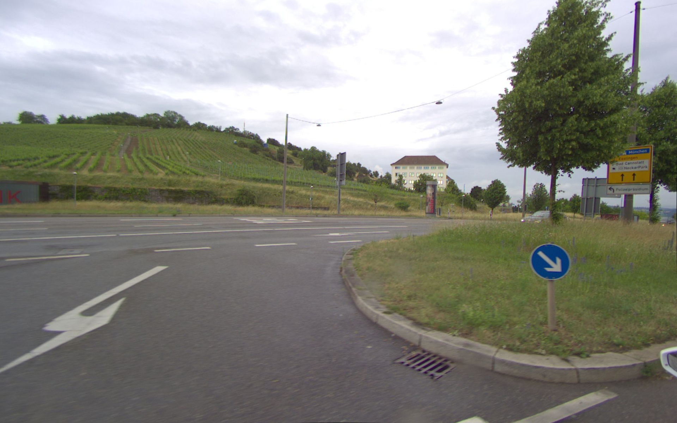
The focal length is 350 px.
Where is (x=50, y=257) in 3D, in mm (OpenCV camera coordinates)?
(-6475, 928, 7737)

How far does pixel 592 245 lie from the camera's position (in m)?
9.61

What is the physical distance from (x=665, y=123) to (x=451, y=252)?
926 inches

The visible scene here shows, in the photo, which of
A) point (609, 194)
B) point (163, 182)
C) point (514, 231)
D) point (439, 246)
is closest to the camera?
point (439, 246)

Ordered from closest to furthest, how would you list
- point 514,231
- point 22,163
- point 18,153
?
point 514,231
point 22,163
point 18,153

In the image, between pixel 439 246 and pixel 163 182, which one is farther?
pixel 163 182

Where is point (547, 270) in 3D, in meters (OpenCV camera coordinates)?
(2.47, 0.65, 4.16)

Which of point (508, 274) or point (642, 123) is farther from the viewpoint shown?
point (642, 123)

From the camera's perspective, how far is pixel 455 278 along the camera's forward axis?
256 inches

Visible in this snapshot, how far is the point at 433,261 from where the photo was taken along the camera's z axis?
26.6 feet

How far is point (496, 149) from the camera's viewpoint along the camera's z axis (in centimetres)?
1747

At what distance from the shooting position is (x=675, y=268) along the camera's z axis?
7.99 metres

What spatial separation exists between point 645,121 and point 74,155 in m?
95.7

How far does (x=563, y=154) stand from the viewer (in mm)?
13672

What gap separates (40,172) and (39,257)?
181 ft

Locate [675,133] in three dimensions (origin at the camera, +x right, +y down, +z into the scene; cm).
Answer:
(2127, -494, 2207)

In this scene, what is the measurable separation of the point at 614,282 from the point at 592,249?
3635mm

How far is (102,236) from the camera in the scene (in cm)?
1122

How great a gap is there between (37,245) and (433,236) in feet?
39.1

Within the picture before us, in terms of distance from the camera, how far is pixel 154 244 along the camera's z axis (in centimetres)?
1018

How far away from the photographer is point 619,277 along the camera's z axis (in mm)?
7077

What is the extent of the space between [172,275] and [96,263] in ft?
7.06

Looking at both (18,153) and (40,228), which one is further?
(18,153)
